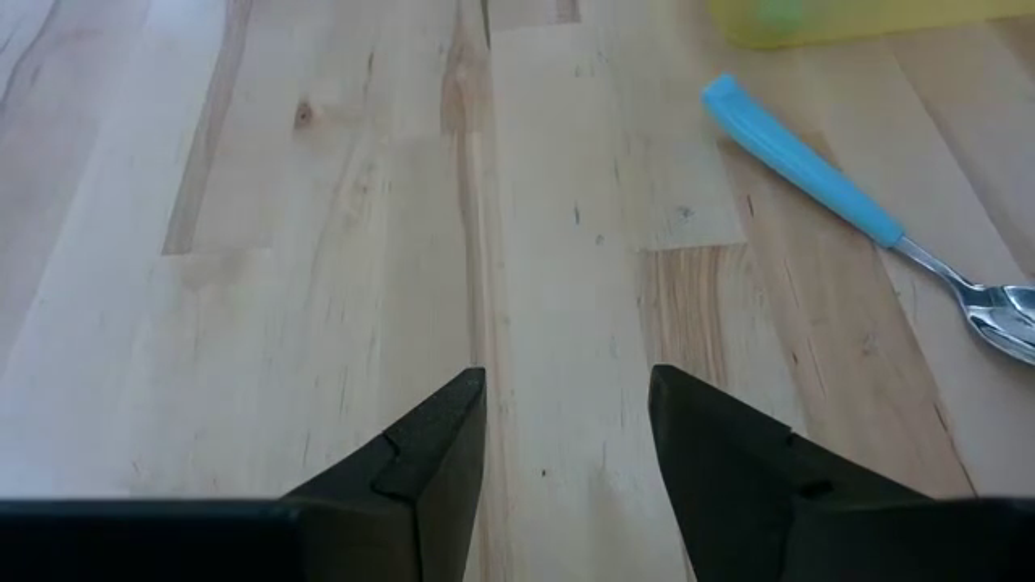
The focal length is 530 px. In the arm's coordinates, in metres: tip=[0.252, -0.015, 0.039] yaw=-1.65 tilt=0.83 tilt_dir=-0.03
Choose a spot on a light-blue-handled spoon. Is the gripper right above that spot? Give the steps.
Light-blue-handled spoon: pixel (996, 306)
Going straight down, the gripper lands at: (566, 443)
Error right in the image ≈ 0.135 m
Error up in the image ≈ 0.039 m
Image right, in the arm's axes = (cos(yaw), sin(yaw)) = (cos(-1.65), sin(-1.65)) = (-0.079, -0.997)
Image up, in the arm's axes = (-sin(yaw), cos(yaw)) = (0.997, -0.079)
Move = error right · image right + error up · image up = 0.135 · (-0.079, -0.997) + 0.039 · (0.997, -0.079) = (0.028, -0.138) m
Target = tip + move = (0.252, -0.015) + (0.028, -0.138) = (0.280, -0.153) m
Length of the move = √(0.028² + (-0.138)²) = 0.141 m
Lined up (within 0.02 m)? 0.141 ≥ 0.02, so no
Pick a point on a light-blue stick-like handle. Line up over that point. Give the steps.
Light-blue stick-like handle: pixel (749, 123)
Going straight down, the gripper lands at: (566, 443)
Error right in the image ≈ 0.072 m
Error up in the image ≈ 0.114 m
Image right, in the arm's axes = (cos(yaw), sin(yaw)) = (cos(-1.65), sin(-1.65)) = (-0.079, -0.997)
Image up, in the arm's axes = (-sin(yaw), cos(yaw)) = (0.997, -0.079)
Move = error right · image right + error up · image up = 0.072 · (-0.079, -0.997) + 0.114 · (0.997, -0.079) = (0.108, -0.081) m
Target = tip + move = (0.252, -0.015) + (0.108, -0.081) = (0.360, -0.096) m
Length of the move = √(0.108² + (-0.081)²) = 0.135 m
Lined up before the move (within 0.02 m)? 0.135 ≥ 0.02, so no
